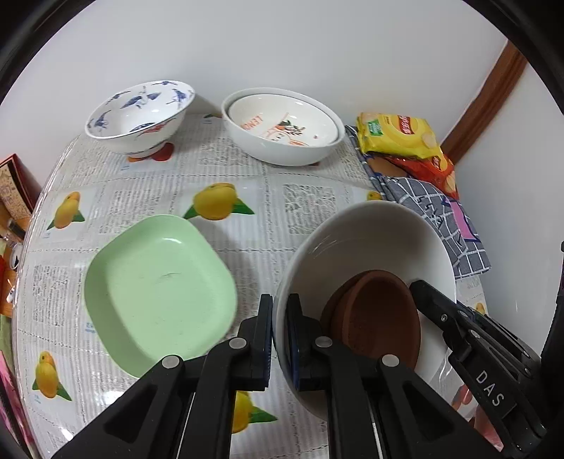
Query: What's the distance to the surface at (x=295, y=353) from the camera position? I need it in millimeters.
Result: 74
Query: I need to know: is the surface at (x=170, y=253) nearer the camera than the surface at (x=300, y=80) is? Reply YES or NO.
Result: YES
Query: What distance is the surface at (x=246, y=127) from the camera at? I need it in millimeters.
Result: 331
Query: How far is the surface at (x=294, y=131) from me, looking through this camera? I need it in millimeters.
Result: 358
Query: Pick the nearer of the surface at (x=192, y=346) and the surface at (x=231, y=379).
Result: surface at (x=231, y=379)
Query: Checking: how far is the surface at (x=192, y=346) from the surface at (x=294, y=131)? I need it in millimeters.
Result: 370
